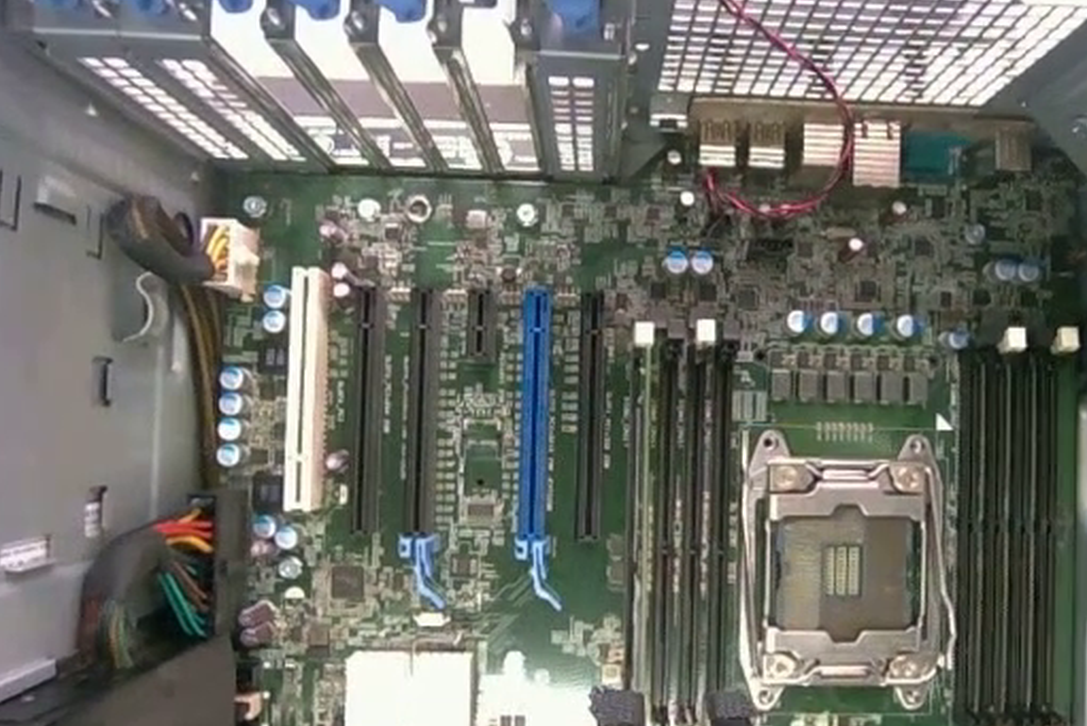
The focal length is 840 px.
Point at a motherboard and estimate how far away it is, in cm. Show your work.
Pixel: (564, 439)
Edges: (256, 514), (1070, 496)
Span in pixels = sqrt((1070 - 256)^2 + (514 - 496)^2) = 814 px
Physical span ≈ 30.4 cm
Distance from the camera = focal length * physical span / span in pixels = 840 * 30.4 / 814 = 31.4 cm
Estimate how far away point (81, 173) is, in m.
0.233
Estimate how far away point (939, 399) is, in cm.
31.8
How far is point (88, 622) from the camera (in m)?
0.234
